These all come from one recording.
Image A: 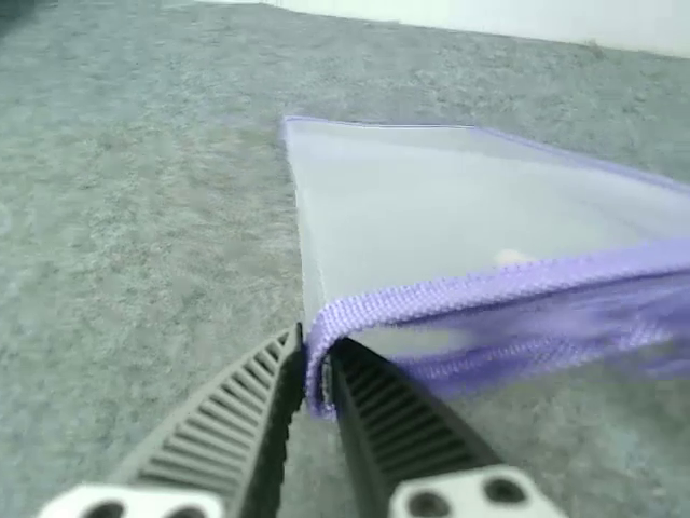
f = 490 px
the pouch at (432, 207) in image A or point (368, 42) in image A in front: The pouch at (432, 207) in image A.
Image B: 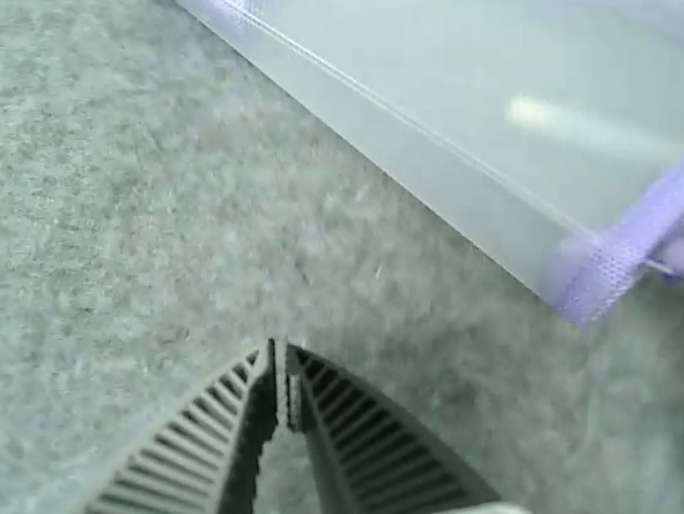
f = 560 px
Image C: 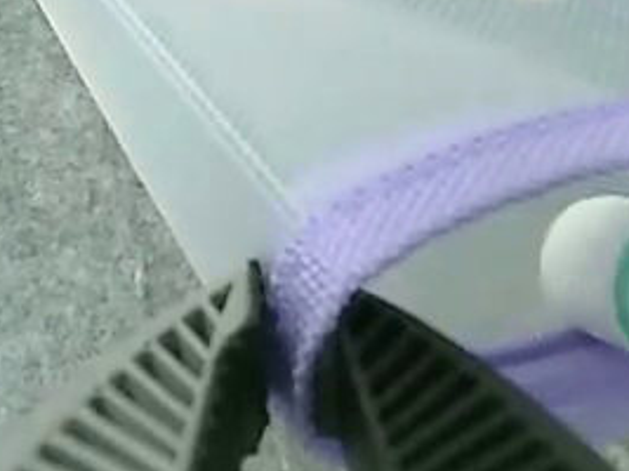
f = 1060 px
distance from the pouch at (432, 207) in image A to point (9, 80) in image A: 29.7 cm.
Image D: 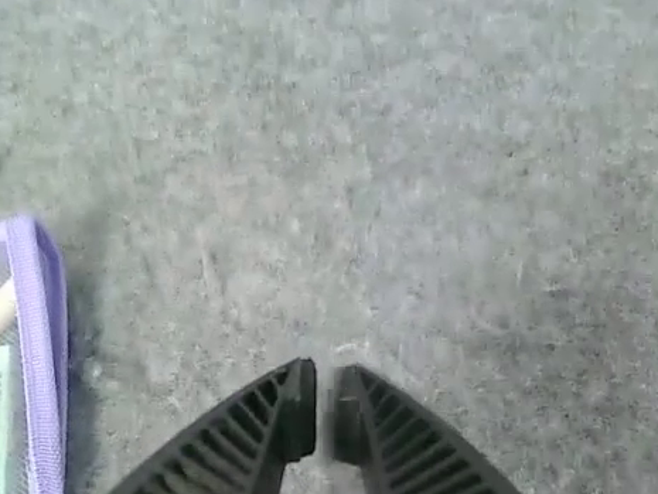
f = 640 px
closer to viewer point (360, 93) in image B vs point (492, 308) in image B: Point (492, 308) in image B.
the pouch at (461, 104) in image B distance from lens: 23.9 cm.
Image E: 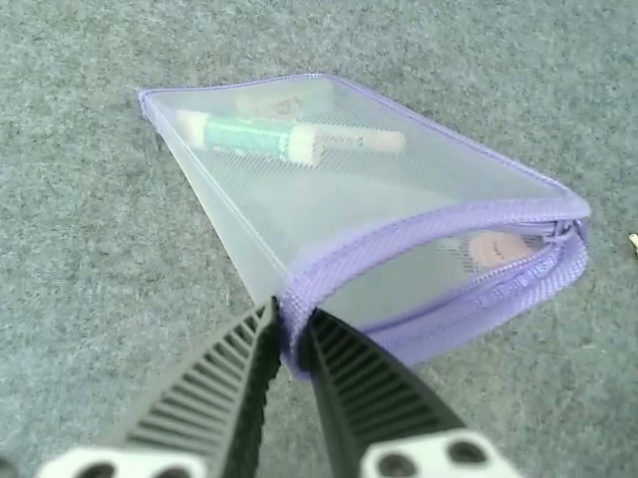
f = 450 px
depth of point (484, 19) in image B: 26.1 cm.
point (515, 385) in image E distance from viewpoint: 31.0 cm.
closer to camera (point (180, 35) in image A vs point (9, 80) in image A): Point (9, 80) in image A.
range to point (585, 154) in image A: 32.3 cm.
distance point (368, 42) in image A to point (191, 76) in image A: 14.3 cm.
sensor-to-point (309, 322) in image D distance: 25.9 cm.
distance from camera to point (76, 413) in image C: 10.7 cm.
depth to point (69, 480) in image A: 18.1 cm.
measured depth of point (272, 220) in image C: 14.3 cm.
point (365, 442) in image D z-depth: 10.9 cm.
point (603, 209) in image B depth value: 22.0 cm.
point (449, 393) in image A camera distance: 20.1 cm.
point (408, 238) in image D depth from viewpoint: 26.9 cm.
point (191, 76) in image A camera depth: 34.5 cm.
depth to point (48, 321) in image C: 28.2 cm.
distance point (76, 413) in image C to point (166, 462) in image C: 1.2 cm.
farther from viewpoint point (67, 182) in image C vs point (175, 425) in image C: Point (67, 182) in image C.
